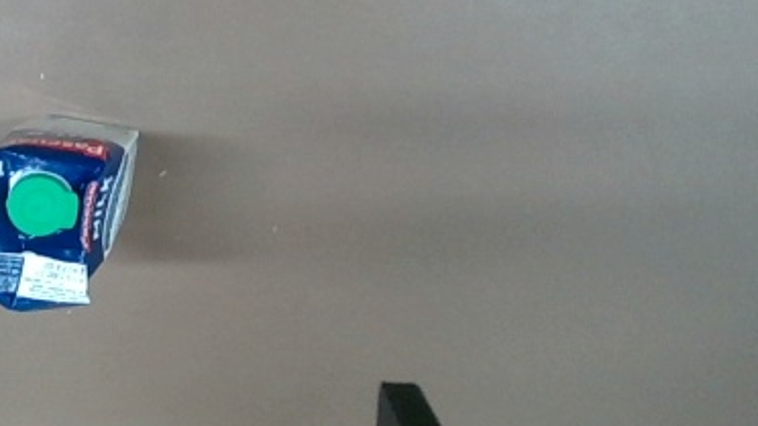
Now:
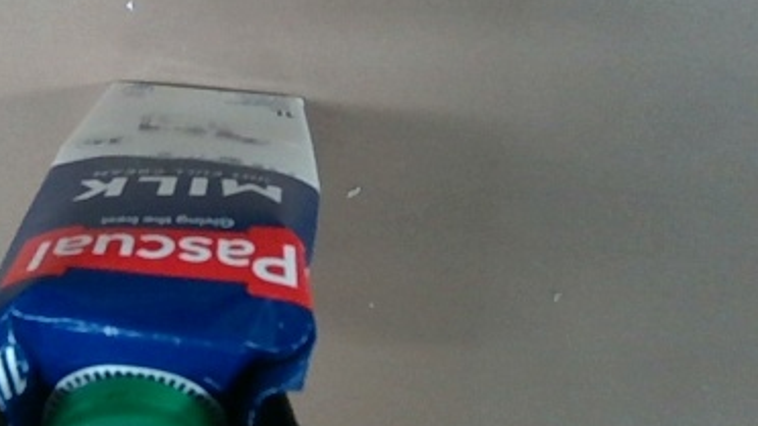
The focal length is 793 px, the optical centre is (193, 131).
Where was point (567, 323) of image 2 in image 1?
[285, 246]
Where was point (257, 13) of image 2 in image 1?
[108, 79]
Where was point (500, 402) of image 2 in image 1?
[254, 296]
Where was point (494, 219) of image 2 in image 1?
[239, 187]
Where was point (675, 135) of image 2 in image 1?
[327, 139]
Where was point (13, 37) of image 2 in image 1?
out of view
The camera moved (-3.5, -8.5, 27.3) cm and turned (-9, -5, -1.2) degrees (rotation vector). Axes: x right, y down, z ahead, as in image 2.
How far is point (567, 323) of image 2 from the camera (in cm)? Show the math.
Match in image 1: (285, 246)
Lens distortion: small
Corrected for the turn = (285, 246) rotated by (9, 5, 1.2) degrees = (354, 124)
Disparity in x = 354 - 567 = -213 px
Pixels from centre = 354 - 193 = 161 px
Depth = (focal length × move right - pixels from centre × move ahead) / disparity = (793 × (-3.5) - 161 × 27.3) / (-213) = (-2775.5 - 4395.3) / (-213) = -7170.8 / (-213) = 33.7 cm
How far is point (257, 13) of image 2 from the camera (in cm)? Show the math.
Match in image 1: (108, 79)
Lens distortion: small
Corrected for the turn = (108, 79) rotated by (9, 5, 1.2) degrees = (179, -49)
Disparity in x = 179 - 257 = -78 px
Pixels from centre = 179 - 193 = -14 px
Depth = (focal length × move right - pixels from centre × move ahead) / disparity = (793 × (-3.5) - (-14) × 27.3) / (-78) = (-2775.5 - (-382.2)) / (-78) = -2393.3 / (-78) = 30.7 cm
